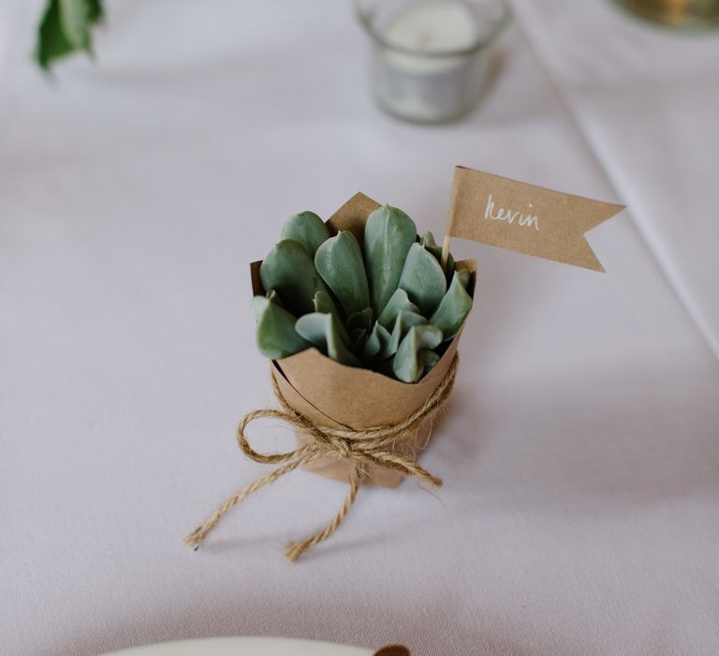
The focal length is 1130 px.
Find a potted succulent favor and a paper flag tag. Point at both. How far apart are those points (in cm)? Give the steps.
Potted succulent favor: pixel (356, 346), depth ≈ 38.9 cm
Paper flag tag: pixel (524, 218), depth ≈ 37.5 cm
Offset in the image plane ≈ 7.0 cm
Depth offset = 38.9 - 37.5 = 1.4 cm
Distance = sqrt(offset in the image plane^2 + depth offset^2) = sqrt(7.0^2 + 1.4^2) = 7.1 cm
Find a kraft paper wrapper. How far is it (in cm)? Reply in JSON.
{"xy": [355, 385], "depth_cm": 36.8}
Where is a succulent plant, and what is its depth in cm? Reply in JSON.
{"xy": [360, 295], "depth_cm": 39.7}
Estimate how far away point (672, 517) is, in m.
0.43
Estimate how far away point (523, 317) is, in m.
0.48
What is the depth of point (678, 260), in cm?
50.2
